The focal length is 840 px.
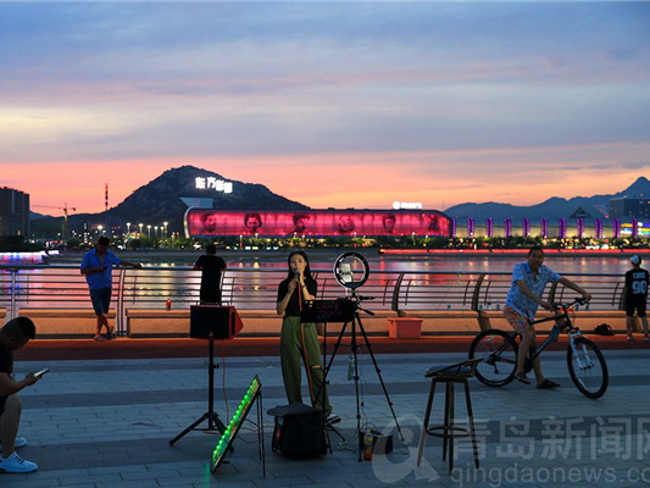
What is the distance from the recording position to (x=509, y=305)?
39.0 feet

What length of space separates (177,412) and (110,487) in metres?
3.03

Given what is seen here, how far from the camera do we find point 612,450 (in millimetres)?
8105

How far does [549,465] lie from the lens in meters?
7.57

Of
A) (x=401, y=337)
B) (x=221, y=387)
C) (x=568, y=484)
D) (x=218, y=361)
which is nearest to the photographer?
(x=568, y=484)

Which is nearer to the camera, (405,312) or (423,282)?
(405,312)

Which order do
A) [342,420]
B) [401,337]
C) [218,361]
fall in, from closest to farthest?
[342,420] → [218,361] → [401,337]

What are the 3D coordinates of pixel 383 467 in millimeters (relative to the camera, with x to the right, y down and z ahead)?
(518, 1982, 7444)

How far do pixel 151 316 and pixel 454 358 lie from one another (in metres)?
6.49

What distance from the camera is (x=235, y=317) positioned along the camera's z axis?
8287 mm

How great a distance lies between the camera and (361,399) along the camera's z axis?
34.6ft

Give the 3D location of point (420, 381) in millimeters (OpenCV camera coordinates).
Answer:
(1389, 2005, 12291)

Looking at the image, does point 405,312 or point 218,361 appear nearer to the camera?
point 218,361

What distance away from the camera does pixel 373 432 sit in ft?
26.9

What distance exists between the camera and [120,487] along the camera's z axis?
662 cm

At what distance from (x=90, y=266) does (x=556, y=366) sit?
8.90 meters

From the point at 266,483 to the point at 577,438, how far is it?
11.5ft

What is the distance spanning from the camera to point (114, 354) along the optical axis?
1516cm

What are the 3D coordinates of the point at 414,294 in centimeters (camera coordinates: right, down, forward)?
(456, 260, 4315)

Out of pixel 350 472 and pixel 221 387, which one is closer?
pixel 350 472

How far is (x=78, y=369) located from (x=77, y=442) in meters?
5.34

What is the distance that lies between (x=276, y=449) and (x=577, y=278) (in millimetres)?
53499

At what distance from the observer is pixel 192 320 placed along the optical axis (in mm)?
8172
